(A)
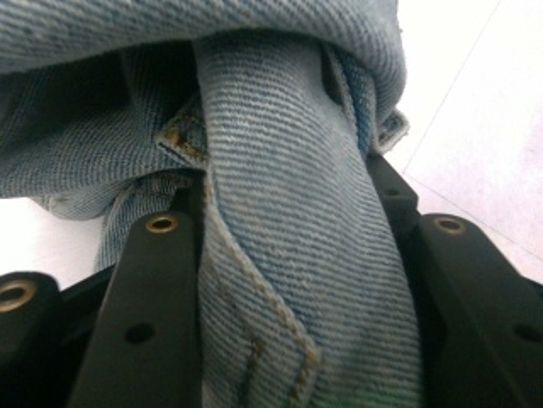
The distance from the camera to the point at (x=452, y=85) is 221 mm.
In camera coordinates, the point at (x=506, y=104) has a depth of 222 mm.
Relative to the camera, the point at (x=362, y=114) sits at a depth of 84 mm.
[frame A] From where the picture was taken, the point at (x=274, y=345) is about 64 mm away.
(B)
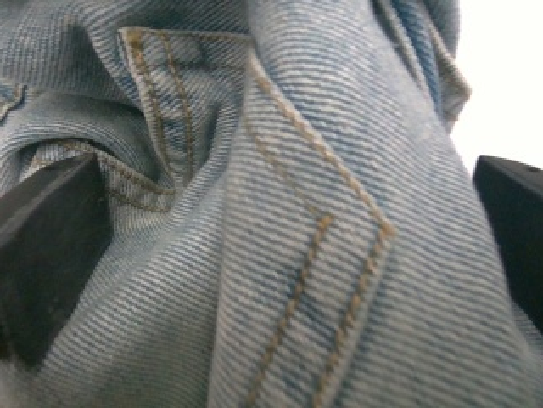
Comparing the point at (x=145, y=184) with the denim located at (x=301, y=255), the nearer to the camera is the denim located at (x=301, y=255).
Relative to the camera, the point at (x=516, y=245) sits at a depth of 80 mm.
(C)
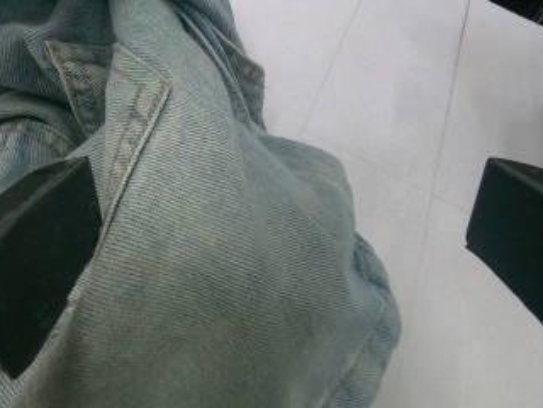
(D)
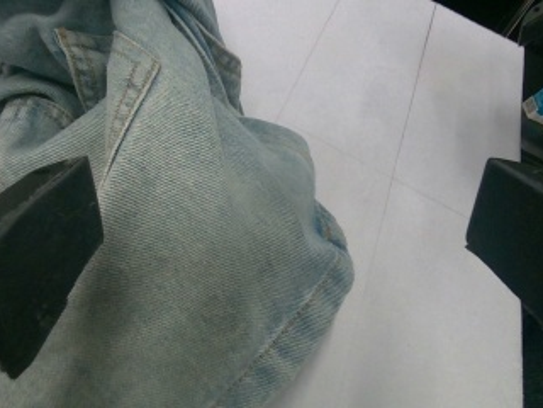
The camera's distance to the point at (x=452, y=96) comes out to 328 mm.
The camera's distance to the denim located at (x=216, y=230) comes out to 119 mm.
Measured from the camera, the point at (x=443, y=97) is 323 mm away.
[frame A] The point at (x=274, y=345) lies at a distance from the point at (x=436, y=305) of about 30 mm.
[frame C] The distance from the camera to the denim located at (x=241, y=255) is 92 mm.
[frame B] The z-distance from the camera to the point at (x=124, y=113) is 95 mm.
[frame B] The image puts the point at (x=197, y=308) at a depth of 57 mm.
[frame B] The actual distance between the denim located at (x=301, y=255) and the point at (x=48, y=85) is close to 70 mm.
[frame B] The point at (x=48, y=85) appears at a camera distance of 79 mm.
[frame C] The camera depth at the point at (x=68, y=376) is 82 mm.
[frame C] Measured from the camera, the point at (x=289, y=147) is 160 mm away.
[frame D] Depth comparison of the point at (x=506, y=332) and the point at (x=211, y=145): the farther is the point at (x=506, y=332).
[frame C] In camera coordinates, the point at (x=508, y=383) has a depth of 193 mm.
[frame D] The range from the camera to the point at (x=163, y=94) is 122 mm.
